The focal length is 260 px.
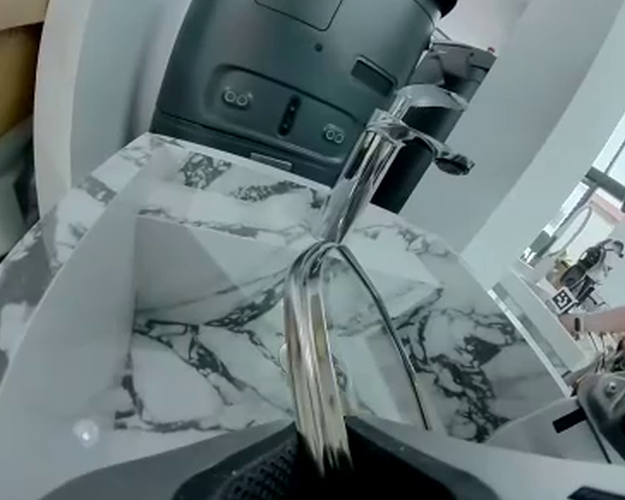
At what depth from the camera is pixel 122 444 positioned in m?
0.147

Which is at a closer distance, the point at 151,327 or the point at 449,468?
the point at 449,468

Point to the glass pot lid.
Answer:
(309,353)

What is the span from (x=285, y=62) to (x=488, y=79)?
1.521ft

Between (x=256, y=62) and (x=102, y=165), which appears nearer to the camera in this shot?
(x=102, y=165)

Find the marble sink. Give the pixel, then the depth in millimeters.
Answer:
(189, 373), 229 millimeters

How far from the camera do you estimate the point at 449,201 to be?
1.808 feet

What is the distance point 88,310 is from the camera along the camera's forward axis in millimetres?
118

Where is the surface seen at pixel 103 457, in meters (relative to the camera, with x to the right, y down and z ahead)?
(-0.162, 0.148, 0.126)

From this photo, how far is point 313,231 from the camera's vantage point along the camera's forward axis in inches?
11.84

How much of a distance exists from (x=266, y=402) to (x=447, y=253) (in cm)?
33.2

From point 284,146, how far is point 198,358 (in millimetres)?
492

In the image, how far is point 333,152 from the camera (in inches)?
24.88

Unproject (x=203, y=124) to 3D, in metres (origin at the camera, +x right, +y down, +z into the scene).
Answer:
(-0.229, -0.271, 0.520)

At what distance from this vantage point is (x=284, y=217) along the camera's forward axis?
0.302m

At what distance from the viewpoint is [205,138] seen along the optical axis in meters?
0.533

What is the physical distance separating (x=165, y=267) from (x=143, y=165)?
95 mm

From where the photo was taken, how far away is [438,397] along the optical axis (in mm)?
309

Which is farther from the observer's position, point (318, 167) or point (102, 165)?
point (318, 167)
